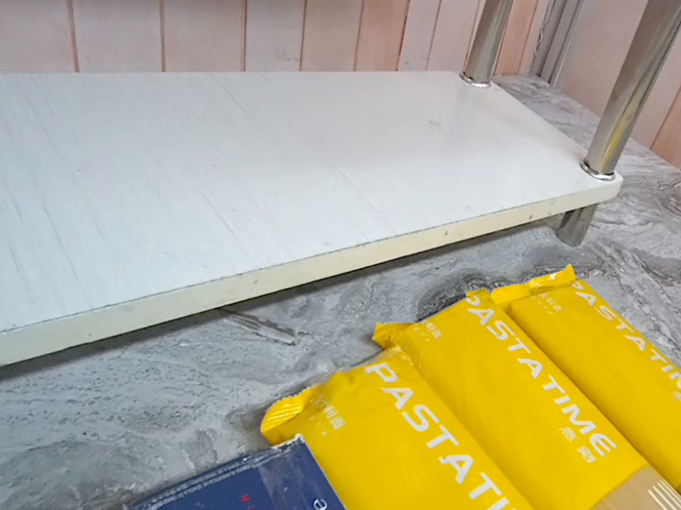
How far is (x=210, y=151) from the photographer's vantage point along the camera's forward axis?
350mm

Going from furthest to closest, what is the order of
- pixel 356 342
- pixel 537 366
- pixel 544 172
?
1. pixel 544 172
2. pixel 356 342
3. pixel 537 366

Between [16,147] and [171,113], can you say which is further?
[171,113]

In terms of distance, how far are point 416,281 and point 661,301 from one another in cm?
20.9

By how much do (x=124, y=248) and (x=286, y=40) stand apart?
39.4 centimetres

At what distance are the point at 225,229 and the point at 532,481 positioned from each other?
7.23 inches

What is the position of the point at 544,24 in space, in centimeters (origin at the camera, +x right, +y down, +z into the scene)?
(29.0, -30.7, 78.4)

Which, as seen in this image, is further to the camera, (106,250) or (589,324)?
(589,324)

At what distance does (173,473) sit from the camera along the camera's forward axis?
27.3 centimetres

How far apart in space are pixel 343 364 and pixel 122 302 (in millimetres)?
124

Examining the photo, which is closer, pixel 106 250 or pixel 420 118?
pixel 106 250

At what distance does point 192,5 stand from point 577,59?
20.18 inches

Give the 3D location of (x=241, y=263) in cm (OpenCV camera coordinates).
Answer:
(-4.1, 0.4, 27.9)

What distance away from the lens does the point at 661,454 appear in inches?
11.10

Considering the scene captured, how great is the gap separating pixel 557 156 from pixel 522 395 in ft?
0.72

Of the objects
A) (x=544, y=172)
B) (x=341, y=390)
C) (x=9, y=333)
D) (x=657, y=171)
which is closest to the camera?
(x=9, y=333)

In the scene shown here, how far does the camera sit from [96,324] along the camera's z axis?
0.25m

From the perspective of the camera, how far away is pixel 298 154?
365 mm

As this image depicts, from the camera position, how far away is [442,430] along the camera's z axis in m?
0.27

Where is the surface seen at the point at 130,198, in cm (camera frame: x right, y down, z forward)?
(-9.4, -2.4, 30.5)

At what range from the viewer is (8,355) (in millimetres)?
239

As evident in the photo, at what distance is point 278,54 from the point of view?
0.62 m

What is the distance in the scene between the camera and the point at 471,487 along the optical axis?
0.24 meters
